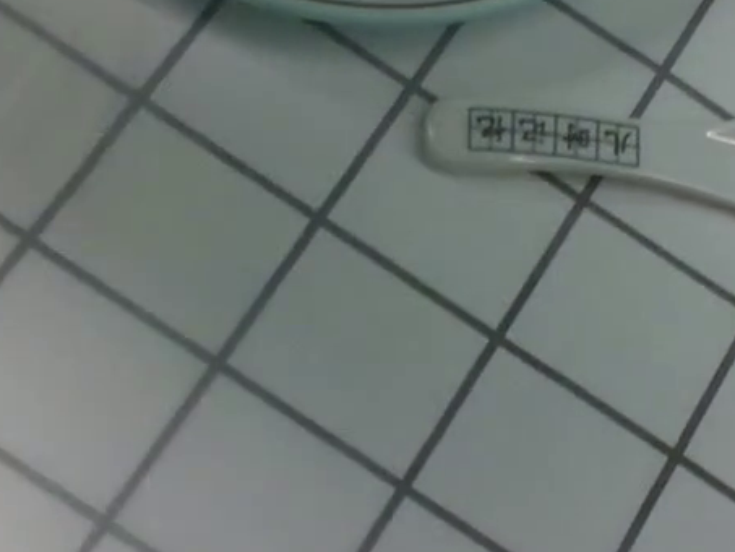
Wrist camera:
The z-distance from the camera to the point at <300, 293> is 314 mm.
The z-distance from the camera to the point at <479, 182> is 326 mm.
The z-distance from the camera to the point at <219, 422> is 305 mm.
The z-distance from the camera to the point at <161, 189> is 316 mm.
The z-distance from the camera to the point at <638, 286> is 324 mm.
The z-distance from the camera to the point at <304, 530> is 301 mm.
